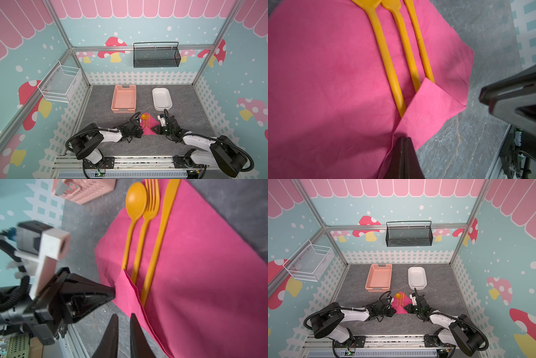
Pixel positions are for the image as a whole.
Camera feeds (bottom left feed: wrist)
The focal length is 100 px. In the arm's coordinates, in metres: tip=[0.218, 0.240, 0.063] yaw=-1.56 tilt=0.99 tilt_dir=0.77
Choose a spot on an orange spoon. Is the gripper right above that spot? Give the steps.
Orange spoon: pixel (136, 198)
Spot straight below the gripper: (151, 310)
Error right in the image ≈ -0.003 m
Error up in the image ≈ 0.140 m
Image right, in the arm's axes = (cos(yaw), sin(yaw)) = (cos(-1.56), sin(-1.56)) = (0.011, -1.000)
Image up, in the arm's axes = (-sin(yaw), cos(yaw)) = (1.000, 0.011)
Move = error right × image right + error up × image up = -0.003 × (0.011, -1.000) + 0.140 × (1.000, 0.011) = (0.140, 0.005) m
Target = tip + move = (0.218, 0.240) + (0.140, 0.005) = (0.358, 0.245) m
Distance to move = √(0.140² + 0.005²) = 0.140 m
Lined up (within 0.02 m)? 0.140 ≥ 0.02, so no
